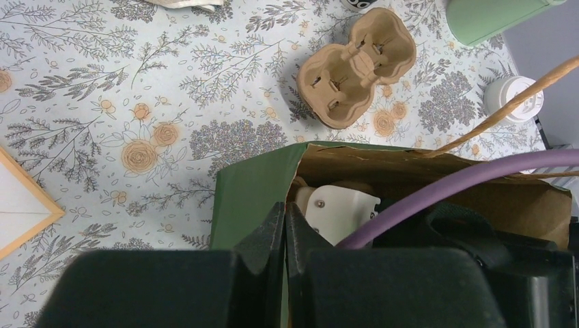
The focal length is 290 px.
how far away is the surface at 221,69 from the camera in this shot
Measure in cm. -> Approximately 39.8 centimeters.
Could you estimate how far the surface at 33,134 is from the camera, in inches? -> Approximately 12.6 inches.
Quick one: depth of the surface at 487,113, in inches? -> Approximately 22.7 inches.
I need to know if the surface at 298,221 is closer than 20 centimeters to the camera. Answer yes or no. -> Yes.
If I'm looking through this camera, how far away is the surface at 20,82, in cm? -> Approximately 31.9 centimeters.
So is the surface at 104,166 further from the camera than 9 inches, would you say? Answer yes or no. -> Yes.
